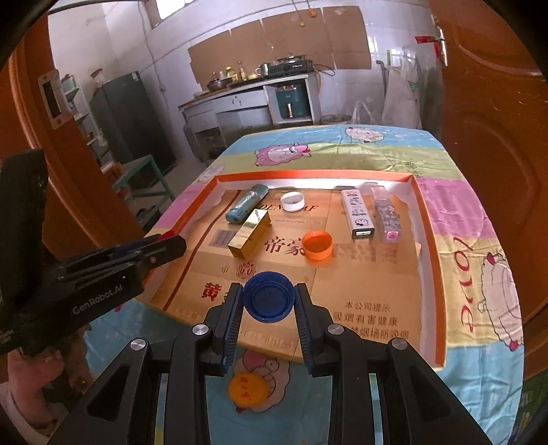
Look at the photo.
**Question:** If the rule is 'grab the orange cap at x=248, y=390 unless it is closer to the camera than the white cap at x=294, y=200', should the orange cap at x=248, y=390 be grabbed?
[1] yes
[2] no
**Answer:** 2

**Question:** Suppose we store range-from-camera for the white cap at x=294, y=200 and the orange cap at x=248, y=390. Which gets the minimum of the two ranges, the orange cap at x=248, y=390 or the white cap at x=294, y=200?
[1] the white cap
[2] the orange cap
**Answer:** 2

